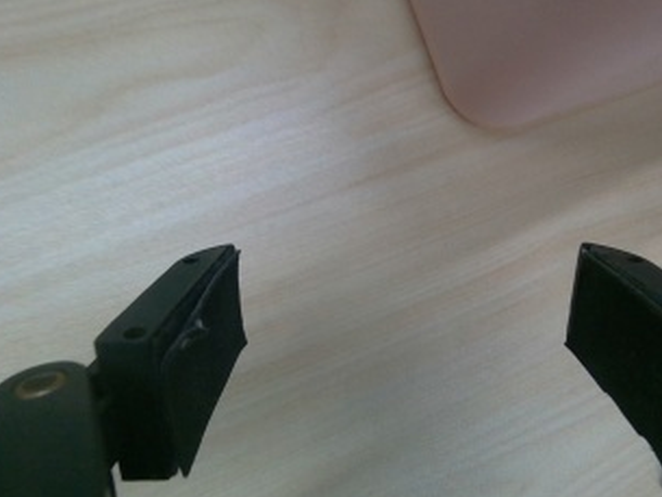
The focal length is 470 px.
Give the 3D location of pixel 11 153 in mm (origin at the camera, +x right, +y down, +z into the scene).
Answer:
(-94, -28, 144)

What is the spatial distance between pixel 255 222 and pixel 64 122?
6.4 cm

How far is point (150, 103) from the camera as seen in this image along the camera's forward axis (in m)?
0.15

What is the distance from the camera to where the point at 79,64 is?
14.8 cm

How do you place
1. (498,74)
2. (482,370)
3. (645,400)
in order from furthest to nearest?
1. (482,370)
2. (498,74)
3. (645,400)

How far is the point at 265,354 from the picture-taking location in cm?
15.6

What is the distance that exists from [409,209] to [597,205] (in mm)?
80

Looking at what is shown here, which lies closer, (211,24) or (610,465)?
(211,24)

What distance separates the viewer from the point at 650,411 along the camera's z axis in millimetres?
74

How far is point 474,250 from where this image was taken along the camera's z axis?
0.560 ft

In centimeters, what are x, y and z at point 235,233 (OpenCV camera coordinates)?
(-3.1, -0.5, 15.5)

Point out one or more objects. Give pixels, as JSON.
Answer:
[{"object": "box", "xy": [595, 48]}]

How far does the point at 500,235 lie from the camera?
0.17m

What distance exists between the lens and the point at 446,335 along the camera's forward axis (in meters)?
0.17

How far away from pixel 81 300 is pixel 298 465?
0.09 metres

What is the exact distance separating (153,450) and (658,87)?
224 mm

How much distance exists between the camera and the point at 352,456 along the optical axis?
0.16 m

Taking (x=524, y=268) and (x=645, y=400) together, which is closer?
(x=645, y=400)
